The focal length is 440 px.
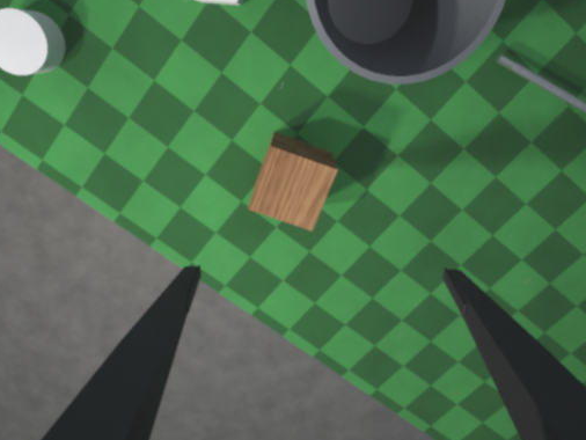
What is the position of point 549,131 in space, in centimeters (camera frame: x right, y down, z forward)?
(15.8, -5.5, 27.0)

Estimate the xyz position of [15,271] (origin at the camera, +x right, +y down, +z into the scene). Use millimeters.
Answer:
(-758, 140, 1204)

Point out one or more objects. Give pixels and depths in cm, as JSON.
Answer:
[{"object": "cylinder", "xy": [23, 41], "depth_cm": 23.3}, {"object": "cube", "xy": [293, 182], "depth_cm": 24.3}]

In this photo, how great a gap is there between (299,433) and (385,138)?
1355 mm

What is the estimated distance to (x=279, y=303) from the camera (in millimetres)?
319

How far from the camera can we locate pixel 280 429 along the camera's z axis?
1.413m

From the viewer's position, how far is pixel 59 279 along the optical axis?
1.212 m

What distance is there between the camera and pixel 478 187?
0.284 m

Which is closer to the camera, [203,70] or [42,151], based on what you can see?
[203,70]

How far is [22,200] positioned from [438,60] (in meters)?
1.211

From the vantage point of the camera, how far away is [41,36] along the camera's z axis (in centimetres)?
23.2

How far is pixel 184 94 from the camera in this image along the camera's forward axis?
263 millimetres

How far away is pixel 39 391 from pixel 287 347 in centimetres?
77.7

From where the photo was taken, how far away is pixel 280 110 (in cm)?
26.6

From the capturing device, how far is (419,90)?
261 millimetres

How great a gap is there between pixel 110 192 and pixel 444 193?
21.8 centimetres
